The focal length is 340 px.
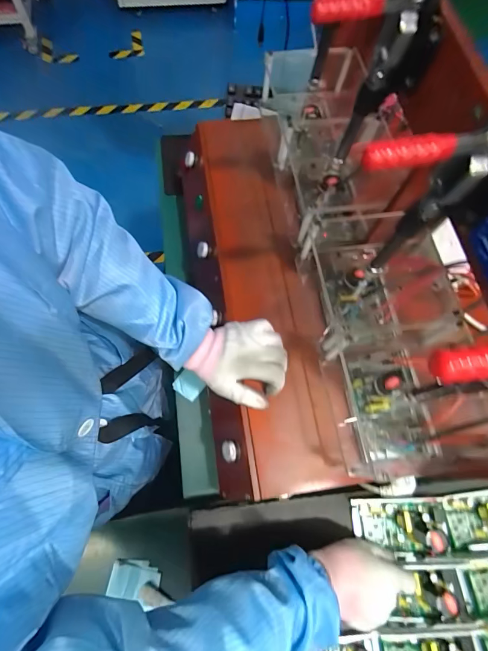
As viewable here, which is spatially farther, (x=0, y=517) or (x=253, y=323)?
(x=253, y=323)

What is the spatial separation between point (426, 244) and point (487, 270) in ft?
0.671

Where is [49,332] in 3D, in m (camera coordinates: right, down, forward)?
(-0.165, 0.006, 0.281)

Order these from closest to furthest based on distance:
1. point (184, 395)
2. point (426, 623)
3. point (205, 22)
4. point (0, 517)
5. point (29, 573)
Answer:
point (0, 517)
point (29, 573)
point (426, 623)
point (184, 395)
point (205, 22)

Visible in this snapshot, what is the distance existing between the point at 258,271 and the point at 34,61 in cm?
259.1

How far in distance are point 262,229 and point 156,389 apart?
38.8cm

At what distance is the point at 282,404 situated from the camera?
1.585 ft

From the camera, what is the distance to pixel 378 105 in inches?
15.24

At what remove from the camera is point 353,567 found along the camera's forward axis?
395 millimetres

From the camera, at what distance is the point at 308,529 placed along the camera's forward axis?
0.490 meters

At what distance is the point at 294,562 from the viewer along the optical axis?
36.2 cm

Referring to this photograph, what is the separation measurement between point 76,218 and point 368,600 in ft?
1.700

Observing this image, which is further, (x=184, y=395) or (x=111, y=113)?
(x=111, y=113)

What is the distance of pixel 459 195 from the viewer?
283 mm

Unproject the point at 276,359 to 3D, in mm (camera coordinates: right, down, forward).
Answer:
(41, 45, 446)

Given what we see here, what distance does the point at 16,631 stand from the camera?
0.202 meters

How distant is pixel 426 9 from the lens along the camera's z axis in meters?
0.303

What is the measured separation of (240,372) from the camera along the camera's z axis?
0.446 meters

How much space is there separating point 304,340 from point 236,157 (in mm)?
363

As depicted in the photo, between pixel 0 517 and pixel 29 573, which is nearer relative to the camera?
pixel 0 517

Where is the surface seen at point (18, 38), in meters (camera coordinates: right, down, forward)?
(-1.366, -1.724, 2.013)

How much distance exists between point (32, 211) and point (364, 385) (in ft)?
1.379

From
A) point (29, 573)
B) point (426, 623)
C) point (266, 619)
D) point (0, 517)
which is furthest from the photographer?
point (426, 623)
